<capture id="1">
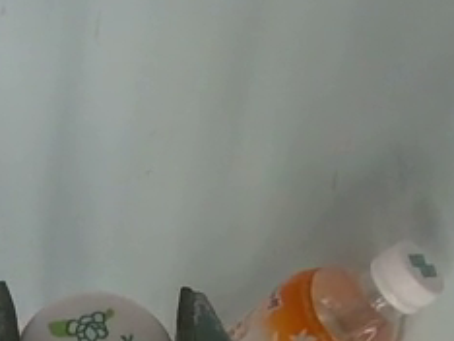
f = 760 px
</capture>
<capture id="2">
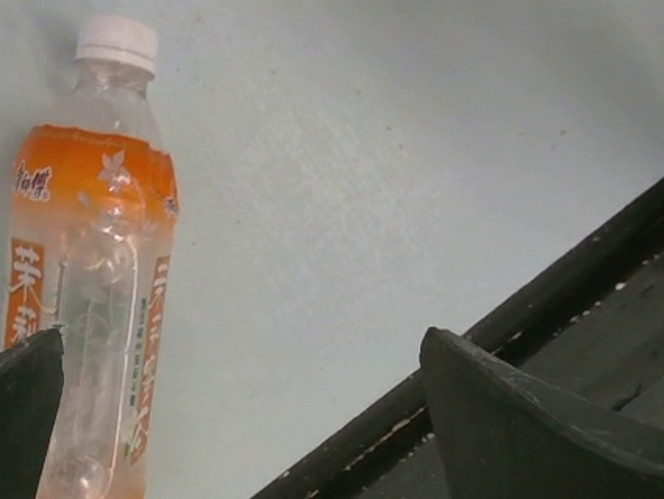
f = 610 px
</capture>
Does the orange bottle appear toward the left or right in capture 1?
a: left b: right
b
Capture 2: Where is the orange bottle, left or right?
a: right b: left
b
